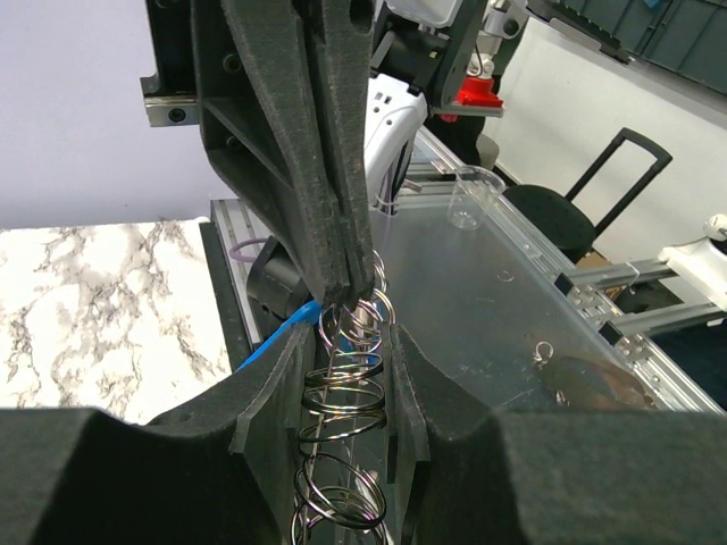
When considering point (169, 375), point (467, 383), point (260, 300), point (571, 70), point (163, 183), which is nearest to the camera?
point (260, 300)

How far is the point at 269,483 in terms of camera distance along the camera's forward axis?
0.079m

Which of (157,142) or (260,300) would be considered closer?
(260,300)

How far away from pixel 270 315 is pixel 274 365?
394mm

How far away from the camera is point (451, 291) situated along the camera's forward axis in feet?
2.239

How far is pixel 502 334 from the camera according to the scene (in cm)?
63.4

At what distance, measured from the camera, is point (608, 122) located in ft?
7.284

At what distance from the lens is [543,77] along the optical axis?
2.535 metres

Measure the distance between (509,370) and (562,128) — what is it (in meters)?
2.287

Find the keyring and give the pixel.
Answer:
[347,397]

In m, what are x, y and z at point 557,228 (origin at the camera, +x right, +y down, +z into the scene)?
(0.543, -0.141, 1.269)

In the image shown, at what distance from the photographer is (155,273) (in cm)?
58.0

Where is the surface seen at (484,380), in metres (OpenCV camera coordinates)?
(0.148, 0.130, 0.563)

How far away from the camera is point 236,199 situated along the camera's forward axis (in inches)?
28.93

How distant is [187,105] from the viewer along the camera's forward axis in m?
0.157

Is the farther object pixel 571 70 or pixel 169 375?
pixel 571 70

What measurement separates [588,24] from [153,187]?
632mm

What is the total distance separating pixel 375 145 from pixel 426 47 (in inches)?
4.33
